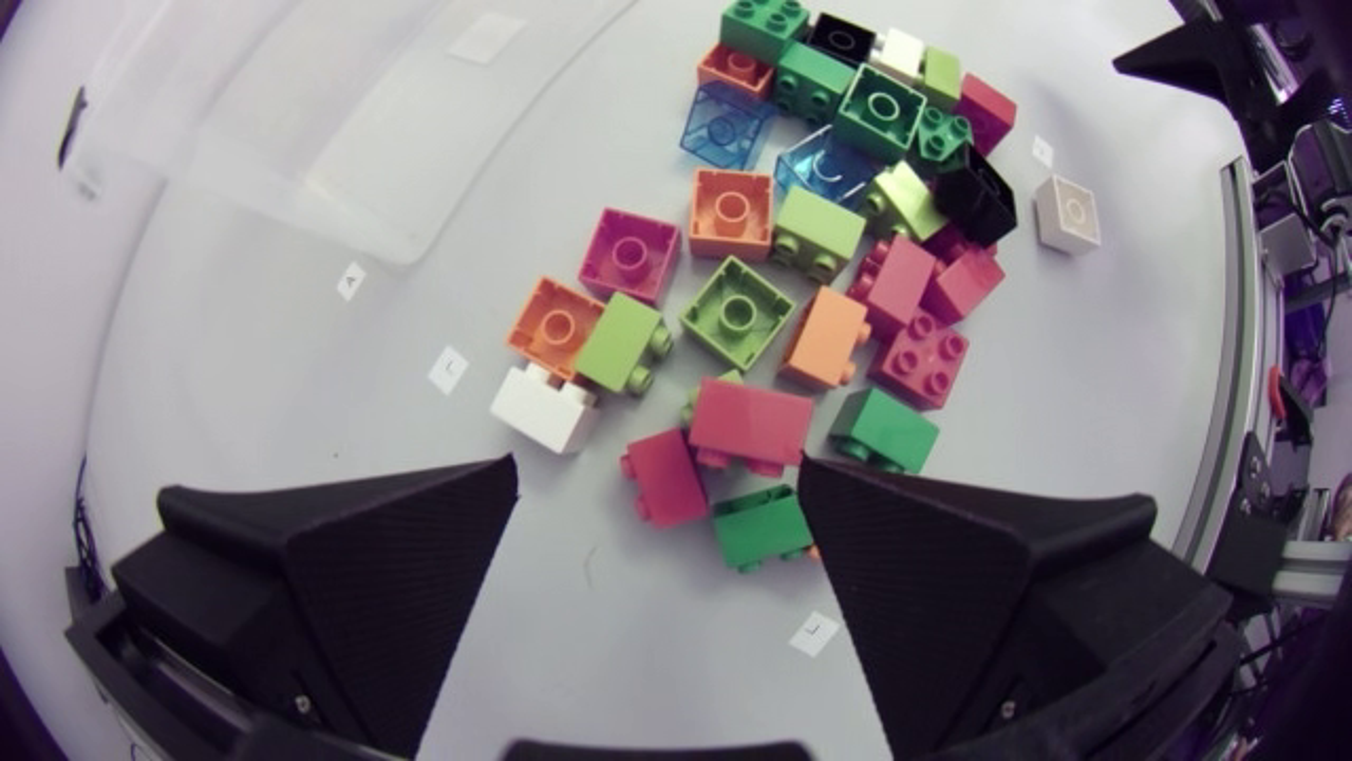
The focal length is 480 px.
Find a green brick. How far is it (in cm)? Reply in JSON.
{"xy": [734, 318], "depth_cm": 18.5}
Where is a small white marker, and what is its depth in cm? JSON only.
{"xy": [818, 626], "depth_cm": 16.9}
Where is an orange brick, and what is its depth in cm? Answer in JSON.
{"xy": [833, 328], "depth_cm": 15.9}
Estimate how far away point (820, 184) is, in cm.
18.1
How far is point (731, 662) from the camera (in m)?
0.170
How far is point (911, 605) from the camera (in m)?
0.060
